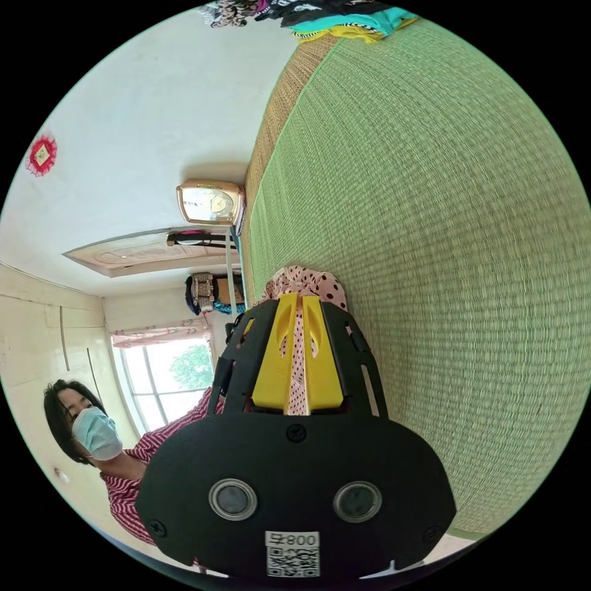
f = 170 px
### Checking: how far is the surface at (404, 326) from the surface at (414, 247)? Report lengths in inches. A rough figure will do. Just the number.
3

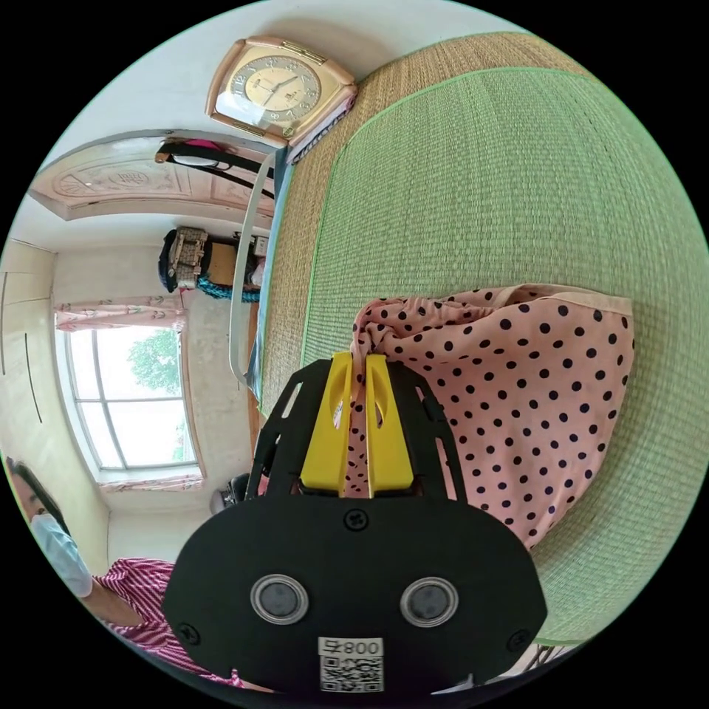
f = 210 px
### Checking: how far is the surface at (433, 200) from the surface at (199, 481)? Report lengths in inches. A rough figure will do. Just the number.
146

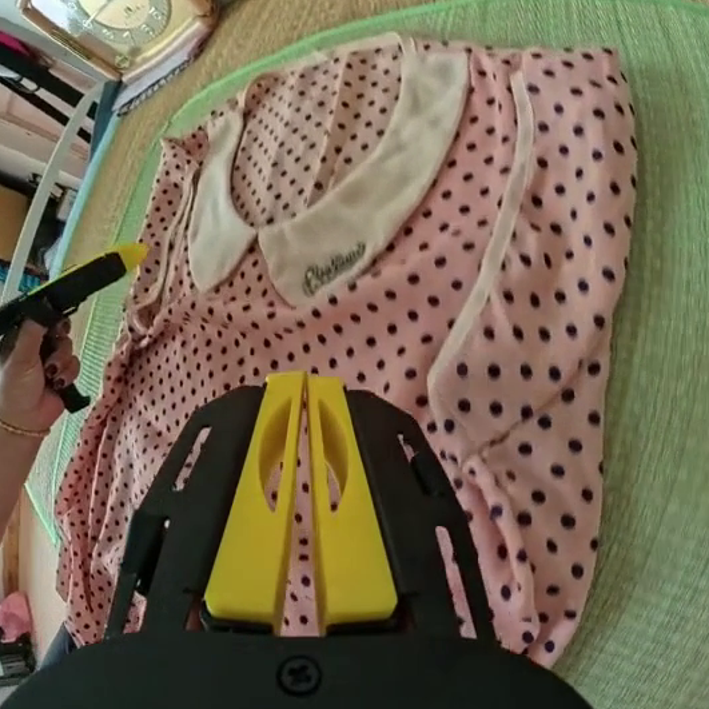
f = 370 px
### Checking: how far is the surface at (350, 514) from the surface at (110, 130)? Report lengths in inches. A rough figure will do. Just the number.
40

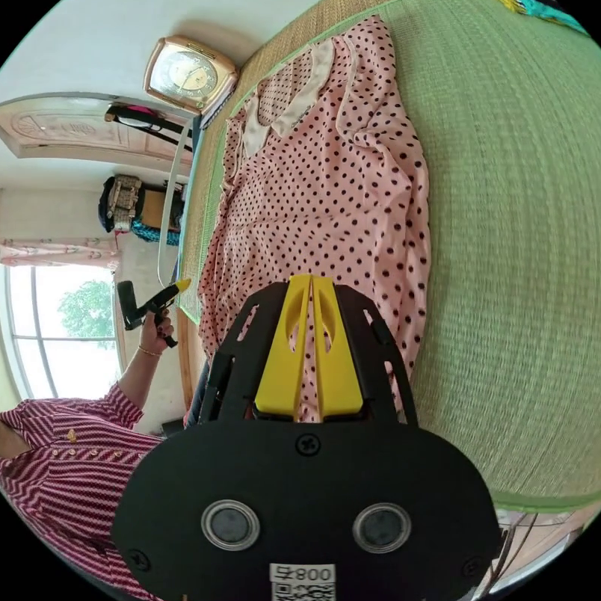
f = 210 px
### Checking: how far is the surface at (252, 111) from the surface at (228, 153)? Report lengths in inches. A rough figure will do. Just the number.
5

